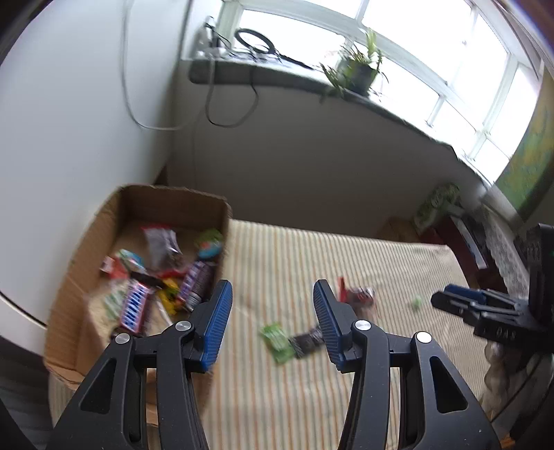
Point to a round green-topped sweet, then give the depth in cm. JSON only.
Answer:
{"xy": [210, 242], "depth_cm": 25.8}

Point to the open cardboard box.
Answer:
(74, 277)

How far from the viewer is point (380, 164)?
2.236ft

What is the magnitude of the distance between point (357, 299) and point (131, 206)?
1.126 feet

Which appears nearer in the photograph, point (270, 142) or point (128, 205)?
point (128, 205)

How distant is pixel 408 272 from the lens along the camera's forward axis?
1.144 ft

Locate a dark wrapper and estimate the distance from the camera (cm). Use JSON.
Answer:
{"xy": [306, 343], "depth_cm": 22.4}

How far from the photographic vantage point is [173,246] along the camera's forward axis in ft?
0.761

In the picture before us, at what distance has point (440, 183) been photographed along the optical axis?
2.422 feet

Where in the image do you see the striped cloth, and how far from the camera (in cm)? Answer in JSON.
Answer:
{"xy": [312, 260], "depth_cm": 31.5}

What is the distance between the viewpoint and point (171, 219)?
281mm

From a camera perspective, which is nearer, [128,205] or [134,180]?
[128,205]

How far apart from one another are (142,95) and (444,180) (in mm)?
1135

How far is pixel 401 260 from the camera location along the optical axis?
365 millimetres

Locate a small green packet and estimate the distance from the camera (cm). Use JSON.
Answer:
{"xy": [277, 341], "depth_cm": 22.1}

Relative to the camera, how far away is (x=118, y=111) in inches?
9.88

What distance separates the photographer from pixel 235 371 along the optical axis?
19.0 cm

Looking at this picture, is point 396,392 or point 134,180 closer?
point 396,392

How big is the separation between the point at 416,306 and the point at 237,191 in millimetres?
653

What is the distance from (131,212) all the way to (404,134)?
2.625 ft

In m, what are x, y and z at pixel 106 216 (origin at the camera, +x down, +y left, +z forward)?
(-0.019, 0.216, 0.215)

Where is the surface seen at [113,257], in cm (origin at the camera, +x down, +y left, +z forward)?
(3.6, 21.3, 22.5)
